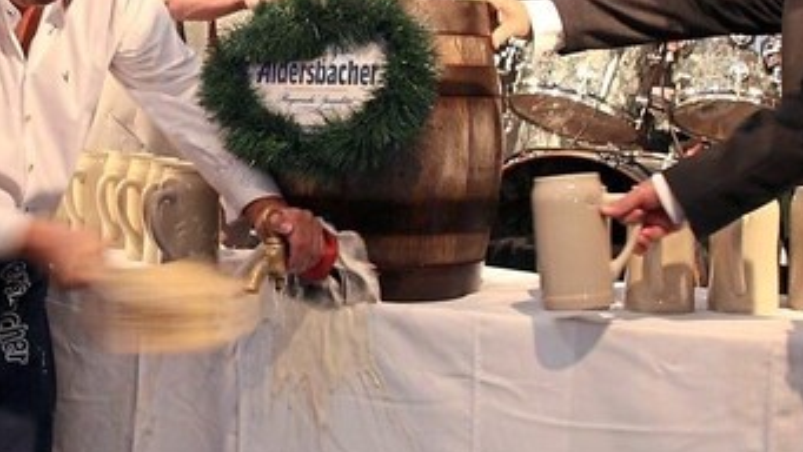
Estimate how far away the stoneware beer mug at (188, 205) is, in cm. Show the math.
Edge pixels: (176, 162), (176, 260)
Physical size ~ 15.9 cm
Apparent size = 260 - 162 = 98 px
Focal length ~ 1490 px
Distance from the camera = focal length * physical size / apparent size = 1490 * 15.9 / 98 = 241.7 cm
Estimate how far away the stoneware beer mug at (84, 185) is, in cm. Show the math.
Edge pixels: (88, 151), (85, 227)
Physical size ~ 13.6 cm
Apparent size = sqrt((88 - 85)**2 + (227 - 151)**2) = 76 px
Distance from the camera = focal length * physical size / apparent size = 1490 * 13.6 / 76 = 266.6 cm
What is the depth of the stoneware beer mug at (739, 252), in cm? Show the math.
Edge pixels: (768, 204), (768, 315)
Physical size ~ 16.0 cm
Apparent size = 315 - 204 = 111 px
Distance from the camera = focal length * physical size / apparent size = 1490 * 16.0 / 111 = 214.8 cm
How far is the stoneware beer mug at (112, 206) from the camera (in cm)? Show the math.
Edge pixels: (113, 151), (111, 248)
Physical size ~ 17.0 cm
Apparent size = sqrt((113 - 111)**2 + (248 - 151)**2) = 97 px
Distance from the camera = focal length * physical size / apparent size = 1490 * 17.0 / 97 = 261.1 cm
